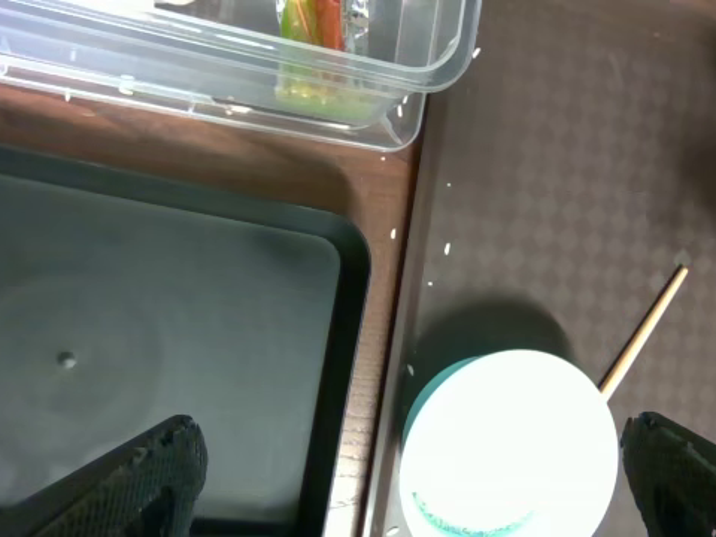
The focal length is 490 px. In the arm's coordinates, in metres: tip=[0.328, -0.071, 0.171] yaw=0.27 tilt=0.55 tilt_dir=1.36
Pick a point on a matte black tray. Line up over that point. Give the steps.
Matte black tray: at (146, 299)
Where the gripper would land: (320, 337)
Gap right in the image: about -0.088 m
Gap up in the image: about 0.021 m
Image right, in the arm's axes = (cos(yaw), sin(yaw)) = (cos(0.27), sin(0.27)) = (0.964, 0.267)
Image up, in the arm's axes = (-sin(yaw), cos(yaw)) = (-0.267, 0.964)
Move = gap right * image right + gap up * image up = -0.088 * (0.964, 0.267) + 0.021 * (-0.267, 0.964) = (-0.090, -0.003) m
New position = tip + move = (0.328, -0.071) + (-0.090, -0.003) = (0.238, -0.074) m
Distance to move = sqrt((-0.090)^2 + (-0.003)^2) = 0.090 m
Lined up before the move (within 0.02 m)? 0.090 >= 0.02, so no
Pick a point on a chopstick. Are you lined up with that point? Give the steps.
Chopstick: at (640, 336)
Where the gripper would land: (320, 337)
Gap right in the image: about 0.208 m
Gap up in the image: about -0.003 m
Image right, in the arm's axes = (cos(yaw), sin(yaw)) = (cos(0.27), sin(0.27)) = (0.964, 0.267)
Image up, in the arm's axes = (-sin(yaw), cos(yaw)) = (-0.267, 0.964)
Move = gap right * image right + gap up * image up = 0.208 * (0.964, 0.267) + (-0.003) * (-0.267, 0.964) = (0.201, 0.053) m
New position = tip + move = (0.328, -0.071) + (0.201, 0.053) = (0.529, -0.018) m
Distance to move = sqrt(0.201^2 + 0.053^2) = 0.208 m
Lined up (within 0.02 m)? 0.208 >= 0.02, so no
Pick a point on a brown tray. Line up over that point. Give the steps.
Brown tray: at (631, 134)
Where the gripper would land: (320, 337)
Gap right in the image: about 0.198 m
Gap up in the image: about 0.129 m
Image right, in the arm's axes = (cos(yaw), sin(yaw)) = (cos(0.27), sin(0.27)) = (0.964, 0.267)
Image up, in the arm's axes = (-sin(yaw), cos(yaw)) = (-0.267, 0.964)
Move = gap right * image right + gap up * image up = 0.198 * (0.964, 0.267) + 0.129 * (-0.267, 0.964) = (0.156, 0.177) m
New position = tip + move = (0.328, -0.071) + (0.156, 0.177) = (0.484, 0.106) m
Distance to move = sqrt(0.156^2 + 0.177^2) = 0.236 m
Lined up before the move (within 0.02 m)? 0.236 >= 0.02, so no
